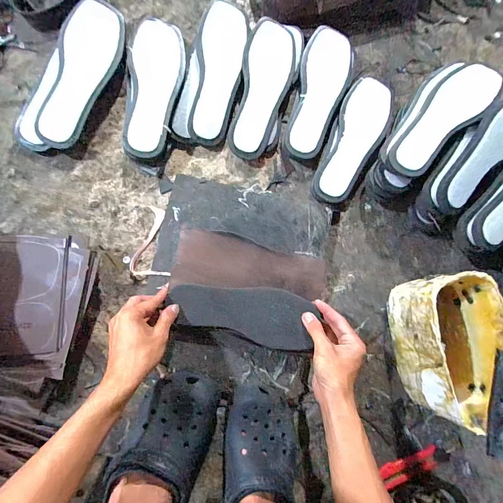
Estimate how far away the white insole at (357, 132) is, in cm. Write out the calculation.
Edges: (380, 80), (329, 204)
Actual span ≈ 23.4 cm
Apparent span = sqrt((380 - 329)^2 + (204 - 80)^2) = 134 px
Focal length ≈ 310 px
Depth = focal length * actual span / apparent span = 310 * 23.4 / 134 = 54.1 cm
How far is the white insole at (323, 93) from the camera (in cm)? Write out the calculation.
Edges: (335, 29), (305, 161)
Actual span ≈ 23.9 cm
Apparent span = sqrt((335 - 305)^2 + (161 - 29)^2) = 135 px
Depth = focal length * actual span / apparent span = 310 * 23.9 / 135 = 54.9 cm
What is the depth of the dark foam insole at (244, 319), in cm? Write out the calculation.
Edges: (167, 300), (310, 335)
Actual span ≈ 23.2 cm
Apparent span = sqrt((310 - 167)^2 + (335 - 300)^2) = 147 px
Depth = focal length * actual span / apparent span = 310 * 23.2 / 147 = 48.9 cm
